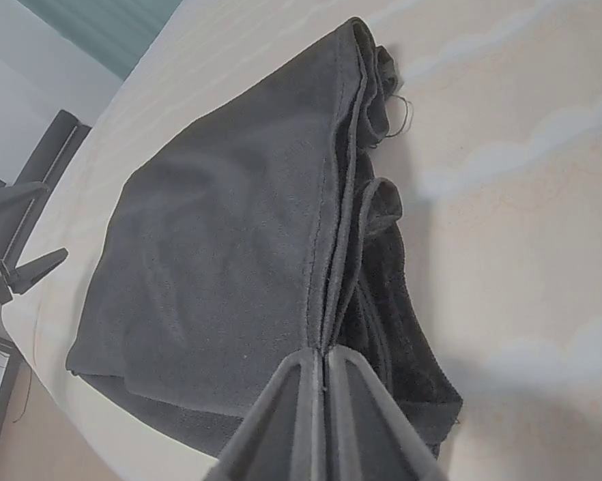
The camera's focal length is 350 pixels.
**From where this photo was taken, how far away is point x=164, y=252? Reply in plain English.**
Maybe 8.7 inches.

**For the log: distance between point x=535, y=157 and point x=254, y=72? Reply in plain English.**
I'd say 10.9 inches.

**For this image, determine the depth of point x=467, y=432. Reply in plain English.**
3.7 inches from the camera.

**how far away is point x=535, y=157 from the camera in this shot
Reply in plain English.**
Around 4.4 inches.

**Depth reading at point x=587, y=209? Reply in plain English.**
3.7 inches or so.

**I'd like to know which is nearer the camera: point x=124, y=350 or point x=428, y=139. Reply in plain English.**
Point x=428, y=139 is nearer the lens.

**From the camera, how far is point x=254, y=72? Reply in plain English.**
12.4 inches, roughly.

